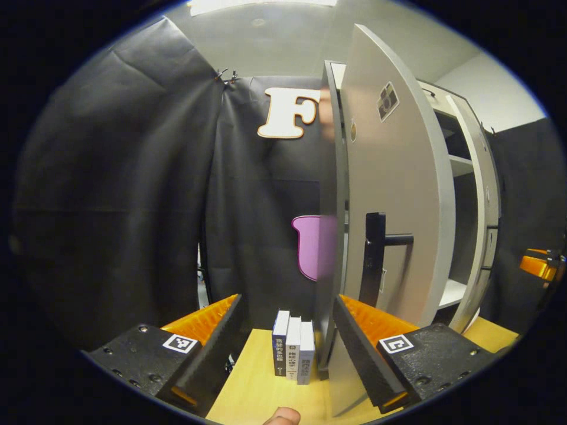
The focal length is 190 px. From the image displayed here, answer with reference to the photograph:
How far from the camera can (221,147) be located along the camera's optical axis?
2.112 feet

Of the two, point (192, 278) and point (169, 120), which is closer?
point (169, 120)

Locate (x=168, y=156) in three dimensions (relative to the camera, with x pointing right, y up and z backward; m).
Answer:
(-0.309, 0.170, -0.418)

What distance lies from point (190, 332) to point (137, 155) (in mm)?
430

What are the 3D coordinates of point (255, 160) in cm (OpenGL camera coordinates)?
(-10.3, 21.4, -66.0)

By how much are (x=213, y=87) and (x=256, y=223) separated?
0.665 meters

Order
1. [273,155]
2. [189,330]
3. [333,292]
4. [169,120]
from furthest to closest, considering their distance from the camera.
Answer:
[273,155], [169,120], [333,292], [189,330]

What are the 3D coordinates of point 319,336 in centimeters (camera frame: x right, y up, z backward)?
(8.7, -34.8, -36.8)

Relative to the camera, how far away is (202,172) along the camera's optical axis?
0.585m

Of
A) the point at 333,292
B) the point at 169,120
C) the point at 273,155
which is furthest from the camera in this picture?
the point at 273,155

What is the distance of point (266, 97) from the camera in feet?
2.120

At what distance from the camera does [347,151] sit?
318 mm

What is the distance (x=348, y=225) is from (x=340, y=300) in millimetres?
204

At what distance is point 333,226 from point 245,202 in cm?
40.3

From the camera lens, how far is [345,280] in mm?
307

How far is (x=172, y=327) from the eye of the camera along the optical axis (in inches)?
3.00

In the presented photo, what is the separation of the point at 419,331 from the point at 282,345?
0.440m

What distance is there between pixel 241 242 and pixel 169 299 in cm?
34.5

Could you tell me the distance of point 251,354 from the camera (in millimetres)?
499

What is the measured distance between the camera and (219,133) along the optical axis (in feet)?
2.112

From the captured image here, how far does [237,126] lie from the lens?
659 millimetres

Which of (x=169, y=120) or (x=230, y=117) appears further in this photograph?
(x=230, y=117)

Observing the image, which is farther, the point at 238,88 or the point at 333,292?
the point at 238,88
